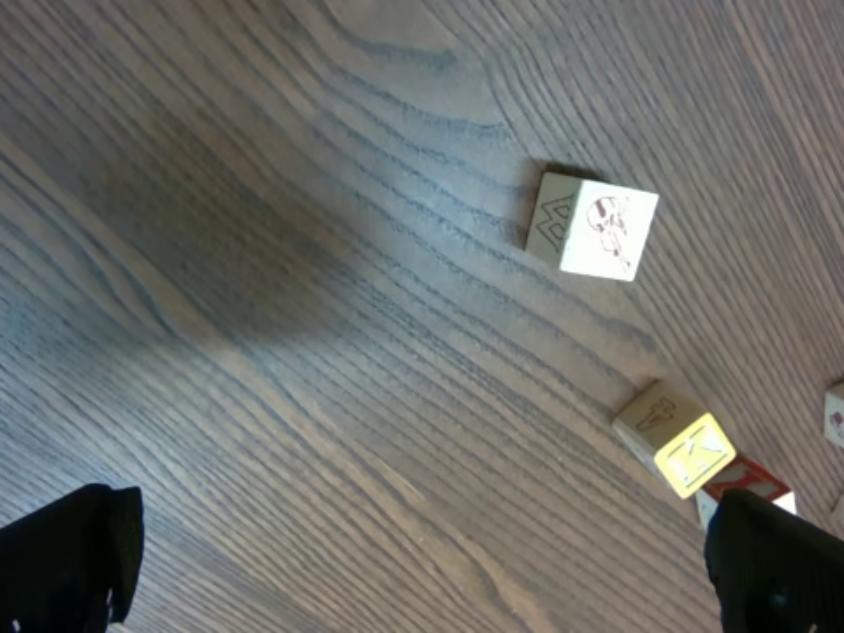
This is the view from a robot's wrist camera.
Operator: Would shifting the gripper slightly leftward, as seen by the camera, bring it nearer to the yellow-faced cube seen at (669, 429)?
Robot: no
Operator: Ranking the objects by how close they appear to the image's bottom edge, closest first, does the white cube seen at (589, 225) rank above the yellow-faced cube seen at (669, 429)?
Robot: no
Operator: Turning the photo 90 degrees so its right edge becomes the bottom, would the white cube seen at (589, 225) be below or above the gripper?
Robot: below
